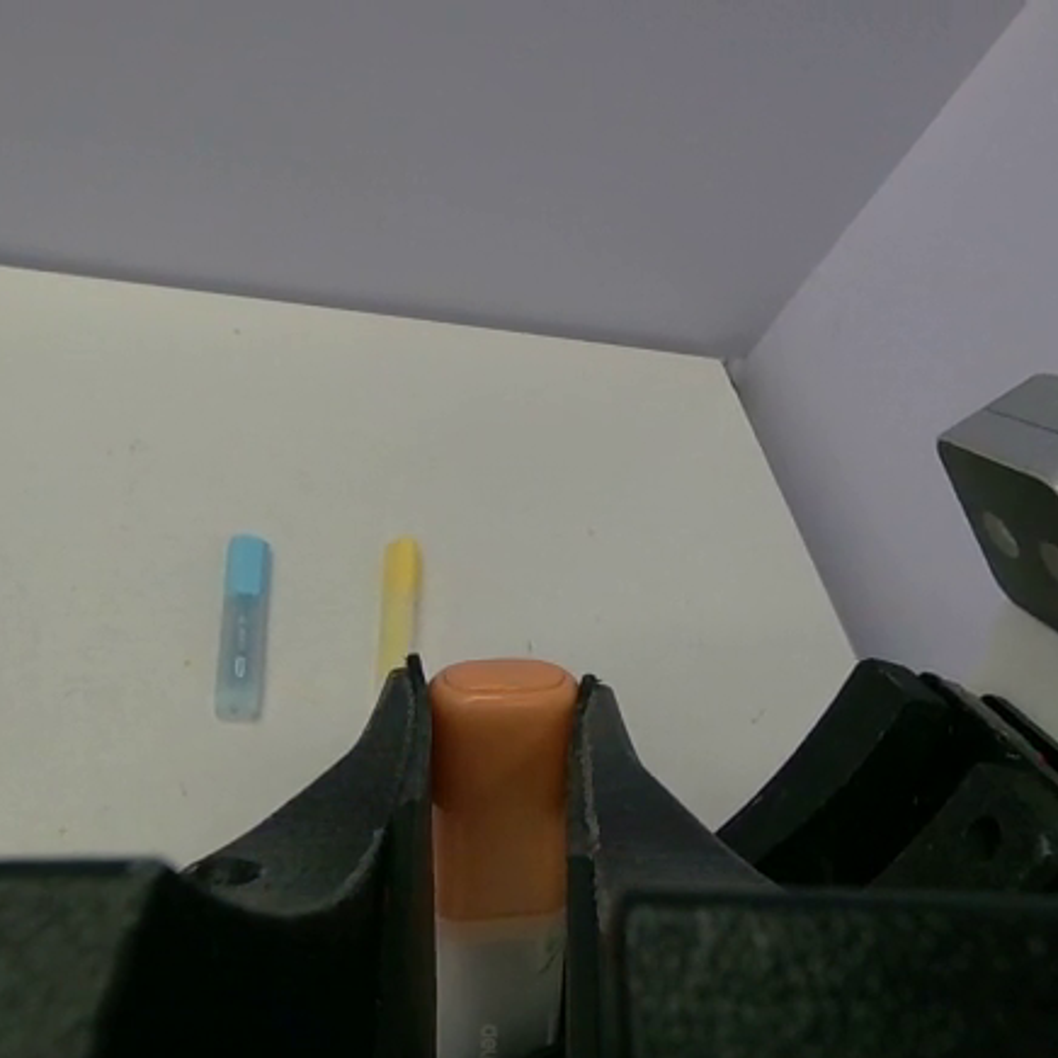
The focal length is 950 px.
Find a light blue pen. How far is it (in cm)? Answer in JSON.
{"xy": [248, 571], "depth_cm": 56.2}
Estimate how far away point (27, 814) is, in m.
0.458
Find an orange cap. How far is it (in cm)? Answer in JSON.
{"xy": [501, 709], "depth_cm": 12.7}
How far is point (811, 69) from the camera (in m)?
0.664
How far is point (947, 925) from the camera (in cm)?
3.4
